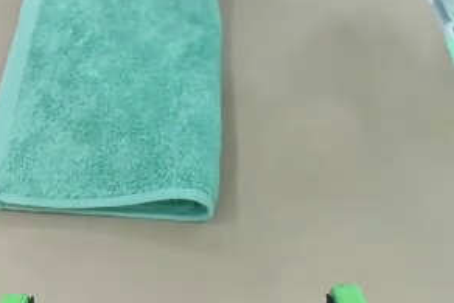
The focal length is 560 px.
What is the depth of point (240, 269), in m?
0.350
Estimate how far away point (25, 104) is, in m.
0.403
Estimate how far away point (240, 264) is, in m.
0.352
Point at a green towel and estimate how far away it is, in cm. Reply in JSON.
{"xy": [104, 128], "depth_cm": 39.6}
